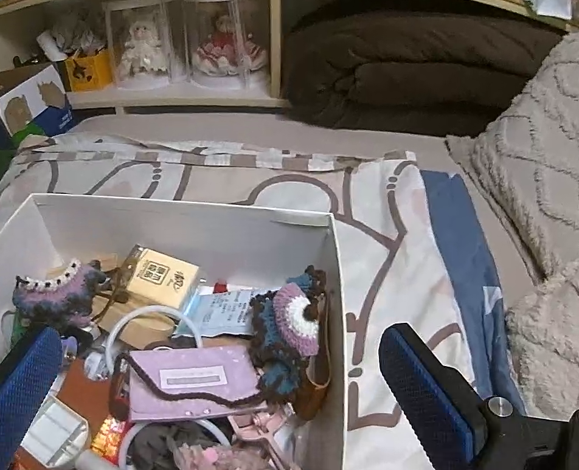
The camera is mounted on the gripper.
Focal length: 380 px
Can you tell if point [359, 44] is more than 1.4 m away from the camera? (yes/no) no
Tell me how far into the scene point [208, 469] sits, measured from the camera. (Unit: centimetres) 20.0 cm
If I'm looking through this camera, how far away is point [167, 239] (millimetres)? 353 mm
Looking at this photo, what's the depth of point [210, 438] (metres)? 0.225 m
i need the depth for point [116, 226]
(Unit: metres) 0.345 m
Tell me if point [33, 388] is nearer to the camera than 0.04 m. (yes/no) no
